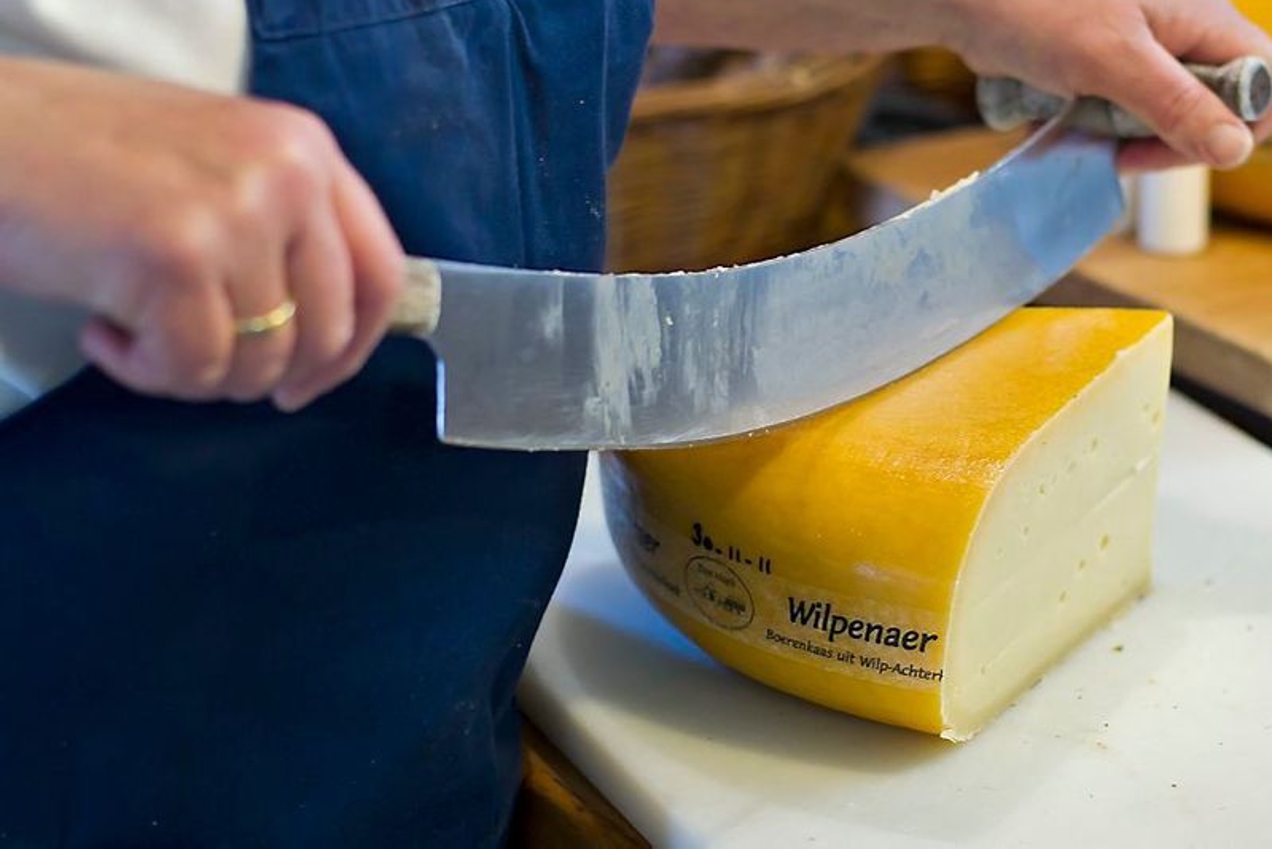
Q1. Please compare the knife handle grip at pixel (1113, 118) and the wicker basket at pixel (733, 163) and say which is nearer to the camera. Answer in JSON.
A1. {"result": "knife handle grip"}

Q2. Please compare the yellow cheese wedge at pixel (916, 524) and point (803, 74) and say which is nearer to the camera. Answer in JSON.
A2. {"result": "yellow cheese wedge at pixel (916, 524)"}

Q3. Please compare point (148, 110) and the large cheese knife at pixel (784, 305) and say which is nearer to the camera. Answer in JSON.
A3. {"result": "point (148, 110)"}

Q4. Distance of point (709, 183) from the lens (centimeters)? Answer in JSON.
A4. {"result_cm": 155}

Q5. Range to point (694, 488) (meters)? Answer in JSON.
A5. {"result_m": 1.05}

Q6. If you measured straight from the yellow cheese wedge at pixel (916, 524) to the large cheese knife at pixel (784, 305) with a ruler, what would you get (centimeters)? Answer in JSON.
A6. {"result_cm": 10}

